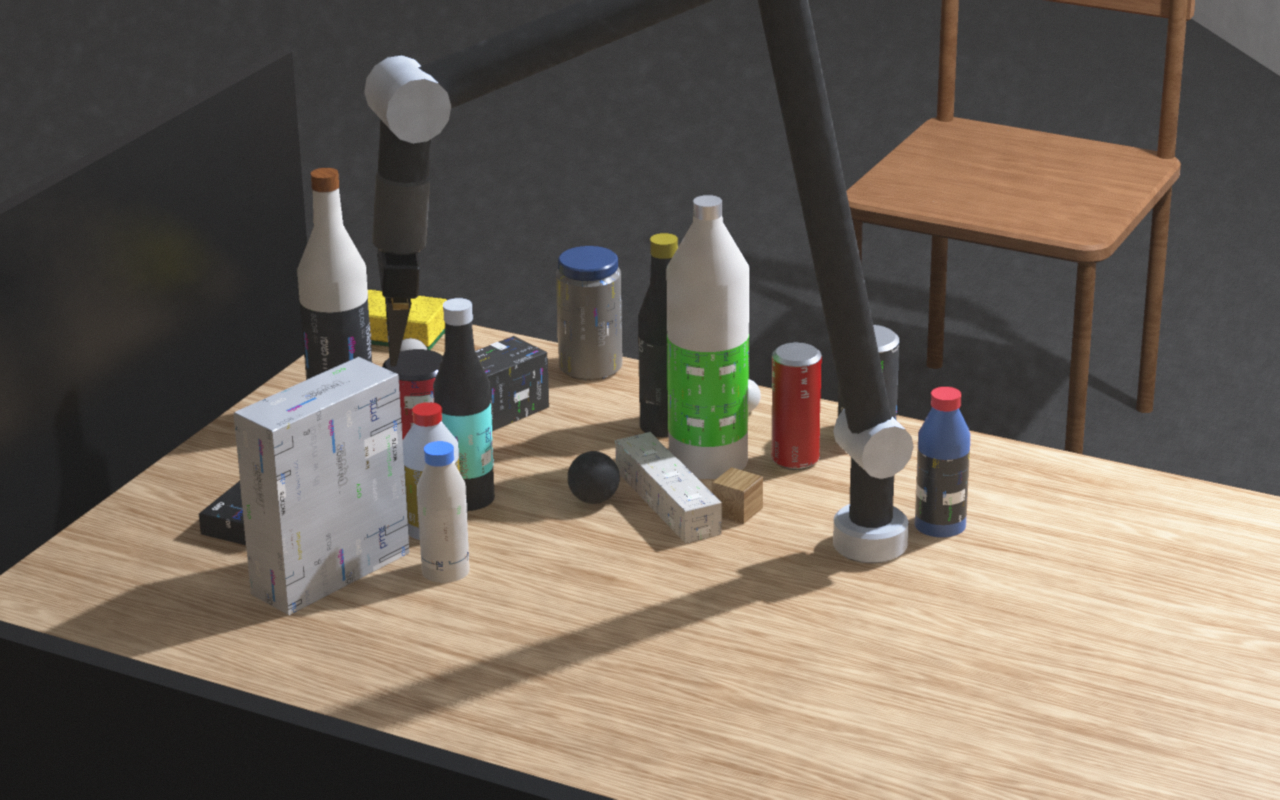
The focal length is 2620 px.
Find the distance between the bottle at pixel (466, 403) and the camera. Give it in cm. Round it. 275 centimeters or so.
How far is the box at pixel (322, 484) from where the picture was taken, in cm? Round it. Close to 260 centimeters.
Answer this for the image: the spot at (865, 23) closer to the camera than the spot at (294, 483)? no
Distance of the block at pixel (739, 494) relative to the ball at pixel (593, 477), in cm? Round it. ~16 centimeters
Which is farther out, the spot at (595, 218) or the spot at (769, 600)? That's the spot at (595, 218).
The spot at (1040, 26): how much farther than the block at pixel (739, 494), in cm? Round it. by 339 centimeters
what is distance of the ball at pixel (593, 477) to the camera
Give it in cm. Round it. Estimated at 278 centimeters.
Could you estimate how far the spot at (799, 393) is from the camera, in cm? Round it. Maybe 283 centimeters.
